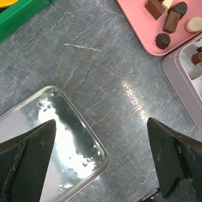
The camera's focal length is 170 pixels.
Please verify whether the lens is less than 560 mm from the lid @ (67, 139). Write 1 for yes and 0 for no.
1
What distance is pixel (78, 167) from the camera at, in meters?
0.304 m.
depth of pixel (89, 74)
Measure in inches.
12.0 in.
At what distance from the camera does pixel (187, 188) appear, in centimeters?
7.8 cm.
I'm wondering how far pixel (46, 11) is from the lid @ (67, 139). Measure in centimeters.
23.1 cm.
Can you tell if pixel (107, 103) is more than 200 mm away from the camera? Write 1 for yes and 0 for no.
1
